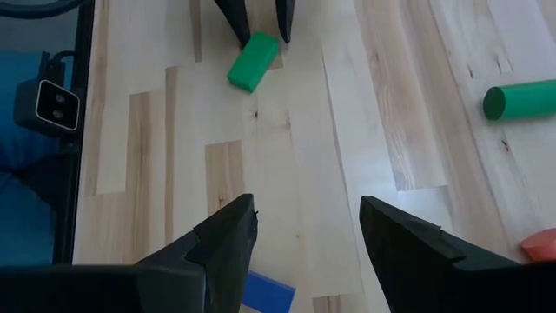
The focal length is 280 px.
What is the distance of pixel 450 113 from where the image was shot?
26.3cm

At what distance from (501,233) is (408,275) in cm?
22.1

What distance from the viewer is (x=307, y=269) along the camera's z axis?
24.5 cm

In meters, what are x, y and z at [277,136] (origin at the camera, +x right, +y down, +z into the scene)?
(-0.005, -0.021, 0.280)

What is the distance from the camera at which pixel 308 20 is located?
0.310 m

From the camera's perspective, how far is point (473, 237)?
23.4 cm

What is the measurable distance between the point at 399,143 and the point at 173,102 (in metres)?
0.236

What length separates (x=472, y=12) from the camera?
0.287 m

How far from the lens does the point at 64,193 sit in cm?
29.2

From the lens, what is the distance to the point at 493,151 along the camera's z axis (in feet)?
0.818

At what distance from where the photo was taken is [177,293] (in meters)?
0.051

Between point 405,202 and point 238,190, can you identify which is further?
point 238,190

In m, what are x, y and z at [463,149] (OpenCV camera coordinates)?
(0.164, -0.008, 0.253)

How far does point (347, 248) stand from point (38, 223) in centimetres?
72.7

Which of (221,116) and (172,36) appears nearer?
(221,116)

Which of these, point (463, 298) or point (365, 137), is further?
point (365, 137)

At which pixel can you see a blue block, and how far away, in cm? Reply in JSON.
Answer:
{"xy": [265, 291], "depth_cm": 23.1}

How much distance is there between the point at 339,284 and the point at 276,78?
207 millimetres
